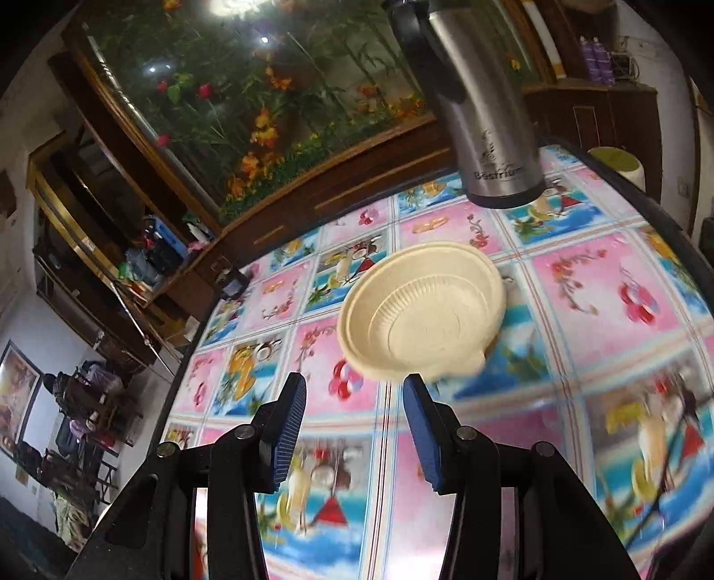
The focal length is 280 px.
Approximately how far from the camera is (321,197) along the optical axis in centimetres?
116.7

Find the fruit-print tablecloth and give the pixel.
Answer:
[593,303]

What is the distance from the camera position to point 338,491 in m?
0.19

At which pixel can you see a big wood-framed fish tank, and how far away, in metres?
(250, 89), 0.836 metres

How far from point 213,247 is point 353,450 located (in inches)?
57.33

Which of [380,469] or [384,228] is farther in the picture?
[384,228]

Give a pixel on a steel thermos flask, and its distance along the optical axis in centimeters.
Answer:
(480, 116), 22.8 centimeters

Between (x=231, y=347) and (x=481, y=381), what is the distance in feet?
1.27

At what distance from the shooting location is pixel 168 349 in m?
2.00

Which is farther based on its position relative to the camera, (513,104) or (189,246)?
(189,246)

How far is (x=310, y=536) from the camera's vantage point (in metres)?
0.17

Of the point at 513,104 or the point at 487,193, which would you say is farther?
the point at 487,193

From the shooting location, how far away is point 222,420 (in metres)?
0.32

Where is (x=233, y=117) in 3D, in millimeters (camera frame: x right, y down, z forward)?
(-544, -867, 937)

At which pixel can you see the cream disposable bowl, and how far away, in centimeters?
(421, 315), 26.5 centimeters

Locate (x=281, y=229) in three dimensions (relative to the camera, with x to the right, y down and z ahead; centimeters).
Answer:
(-36.0, -39.6, 131.2)

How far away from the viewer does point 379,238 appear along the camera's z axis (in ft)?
1.30

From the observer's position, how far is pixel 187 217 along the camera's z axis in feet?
4.23

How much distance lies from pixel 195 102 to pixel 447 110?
127.9cm

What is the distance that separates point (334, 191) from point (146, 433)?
2.83m

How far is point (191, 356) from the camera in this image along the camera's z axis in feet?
1.67
